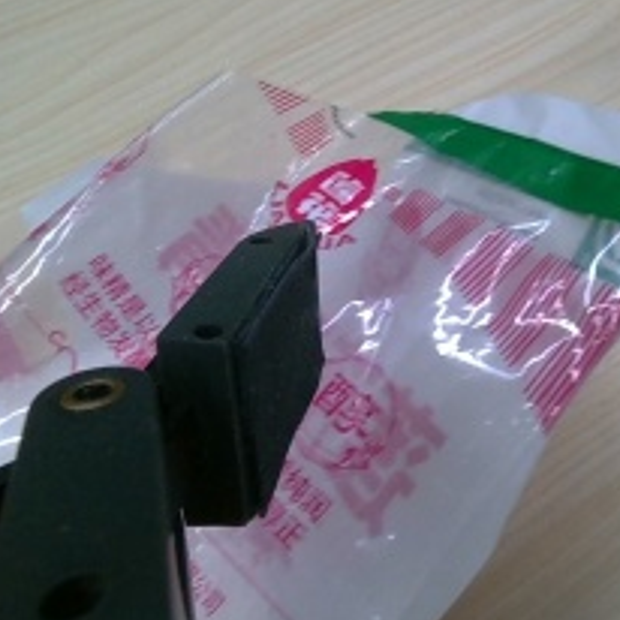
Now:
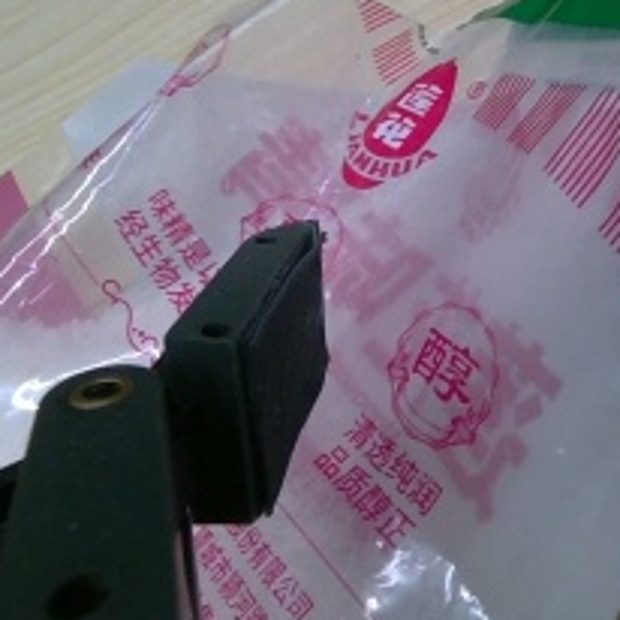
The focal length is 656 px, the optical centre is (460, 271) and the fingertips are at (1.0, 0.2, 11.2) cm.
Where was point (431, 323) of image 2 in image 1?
[337, 369]
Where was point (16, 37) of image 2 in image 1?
out of view
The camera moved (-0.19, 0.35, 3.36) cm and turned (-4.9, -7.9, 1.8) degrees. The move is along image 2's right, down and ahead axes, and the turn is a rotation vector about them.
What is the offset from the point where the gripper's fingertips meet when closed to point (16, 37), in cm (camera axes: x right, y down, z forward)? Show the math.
In image 1: out of view, so can't triangulate
Depth ≈ 21.7 cm
Right of the camera ≈ -14.9 cm
Down from the camera ≈ -7.8 cm
From the fingertips = (right, down, depth) − fingertips = (-14.9, -7.8, 21.7) − (1.0, 0.2, 11.2) = (-15.9, -8.0, 10.5) cm
Between the fingers? no
